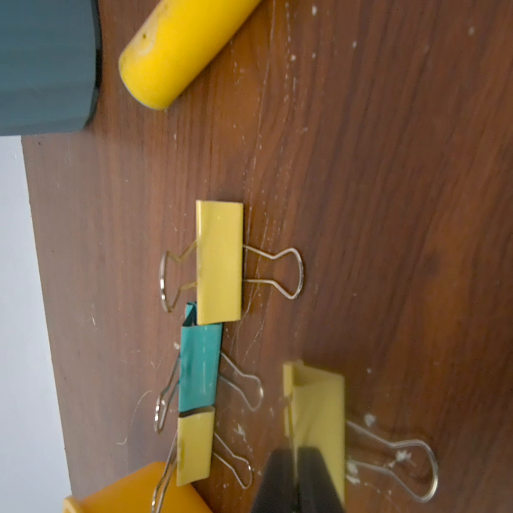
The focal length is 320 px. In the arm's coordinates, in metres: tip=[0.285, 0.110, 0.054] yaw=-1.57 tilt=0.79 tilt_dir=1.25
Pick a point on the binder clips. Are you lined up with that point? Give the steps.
Binder clips: at (219, 261)
Going straight down, the gripper lands at: (349, 411)
Error right in the image ≈ -0.060 m
Error up in the image ≈ 0.049 m
Image right, in the arm's axes = (cos(yaw), sin(yaw)) = (cos(-1.57), sin(-1.57)) = (0.001, -1.000)
Image up, in the arm's axes = (-sin(yaw), cos(yaw)) = (1.000, 0.001)
Move = error right × image right + error up × image up = -0.060 × (0.001, -1.000) + 0.049 × (1.000, 0.001) = (0.049, 0.060) m
Goal = tip + move = (0.285, 0.110) + (0.049, 0.060) = (0.334, 0.170) m
Distance to move = √(0.049² + 0.060²) = 0.077 m
Lined up (within 0.02 m)? 0.077 ≥ 0.02, so no
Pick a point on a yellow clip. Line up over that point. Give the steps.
Yellow clip: at (321, 409)
Going straight down, the gripper lands at: (349, 411)
Error right in the image ≈ -0.007 m
Error up in the image ≈ 0.002 m
Image right, in the arm's axes = (cos(yaw), sin(yaw)) = (cos(-1.57), sin(-1.57)) = (0.001, -1.000)
Image up, in the arm's axes = (-sin(yaw), cos(yaw)) = (1.000, 0.001)
Move = error right × image right + error up × image up = -0.007 × (0.001, -1.000) + 0.002 × (1.000, 0.001) = (0.002, 0.007) m
Goal = tip + move = (0.285, 0.110) + (0.002, 0.007) = (0.287, 0.117) m
Distance to move = √(0.002² + 0.007²) = 0.007 m
Lined up before moving (within 0.02 m)? 0.007 < 0.02, so yes
